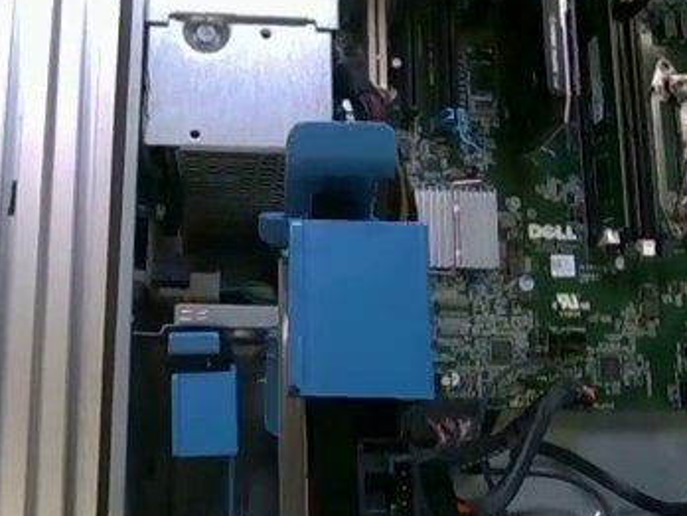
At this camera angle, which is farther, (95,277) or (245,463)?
(95,277)

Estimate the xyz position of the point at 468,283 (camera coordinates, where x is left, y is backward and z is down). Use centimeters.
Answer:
(-6.4, -41.5, 1.3)

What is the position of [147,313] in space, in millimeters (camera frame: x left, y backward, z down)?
(65, -255, 18)

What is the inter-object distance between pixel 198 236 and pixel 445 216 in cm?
13.2

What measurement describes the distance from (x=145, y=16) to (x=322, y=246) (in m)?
0.157

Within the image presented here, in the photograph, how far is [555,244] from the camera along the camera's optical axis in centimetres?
43.0

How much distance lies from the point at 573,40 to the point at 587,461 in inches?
8.32

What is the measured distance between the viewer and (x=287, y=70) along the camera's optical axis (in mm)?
261

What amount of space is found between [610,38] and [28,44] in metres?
0.316

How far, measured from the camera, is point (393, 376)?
125 mm

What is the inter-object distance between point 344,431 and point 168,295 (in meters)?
0.157

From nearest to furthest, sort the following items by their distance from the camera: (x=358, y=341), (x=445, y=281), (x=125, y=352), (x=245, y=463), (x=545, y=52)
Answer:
(x=358, y=341), (x=125, y=352), (x=245, y=463), (x=545, y=52), (x=445, y=281)

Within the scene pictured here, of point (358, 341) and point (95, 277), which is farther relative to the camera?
point (95, 277)

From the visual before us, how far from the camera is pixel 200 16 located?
0.847 ft

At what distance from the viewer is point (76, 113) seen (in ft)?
1.340

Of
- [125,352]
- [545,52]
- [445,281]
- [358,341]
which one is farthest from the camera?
[445,281]

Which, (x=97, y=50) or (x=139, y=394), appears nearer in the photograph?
(x=139, y=394)

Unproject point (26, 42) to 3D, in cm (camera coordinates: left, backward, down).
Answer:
(17.2, -41.0, -11.7)

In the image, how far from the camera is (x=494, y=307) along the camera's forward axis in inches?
16.39

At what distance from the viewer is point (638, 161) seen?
443 mm

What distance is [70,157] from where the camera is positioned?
40.3 cm

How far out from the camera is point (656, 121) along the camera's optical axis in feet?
1.488

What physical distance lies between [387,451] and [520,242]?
31.4 cm
